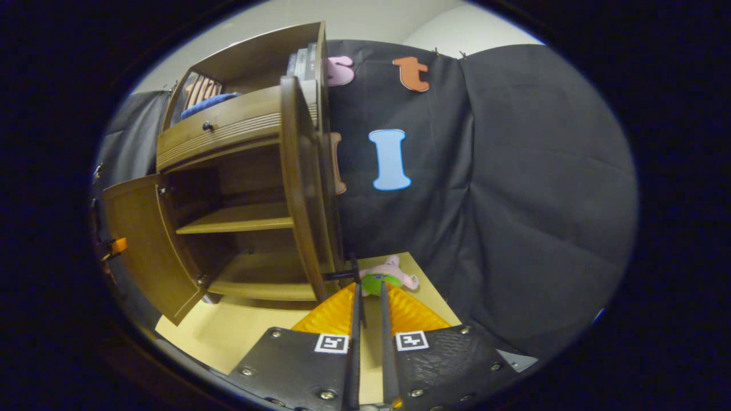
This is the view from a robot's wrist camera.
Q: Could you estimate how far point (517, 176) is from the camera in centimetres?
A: 53.0
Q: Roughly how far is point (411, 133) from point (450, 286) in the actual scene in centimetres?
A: 108.0
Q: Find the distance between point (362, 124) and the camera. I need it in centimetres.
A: 62.1
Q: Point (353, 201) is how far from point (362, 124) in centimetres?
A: 34.3
